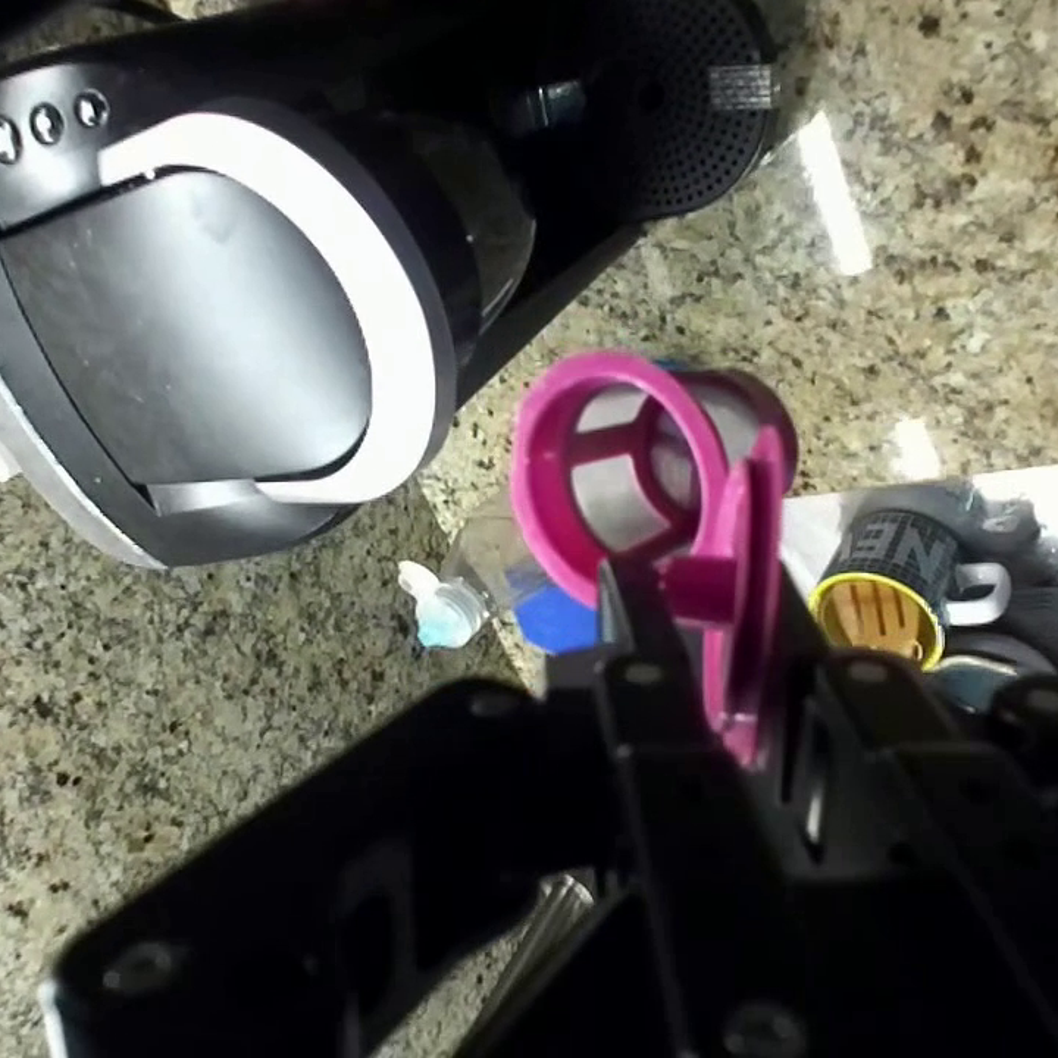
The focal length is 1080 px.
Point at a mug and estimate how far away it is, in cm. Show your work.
Position in the image: (888, 600)
Opposite edges: (835, 556), (969, 625)
Apparent size = √((969 − 835)² + (625 − 556)²) = 151 px
Actual size ≈ 10.0 cm
Depth = focal length × actual size / apparent size = 1080 × 10.0 / 151 = 71.5 cm
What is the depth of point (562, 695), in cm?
13.2
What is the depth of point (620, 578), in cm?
15.9
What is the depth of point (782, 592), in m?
0.152
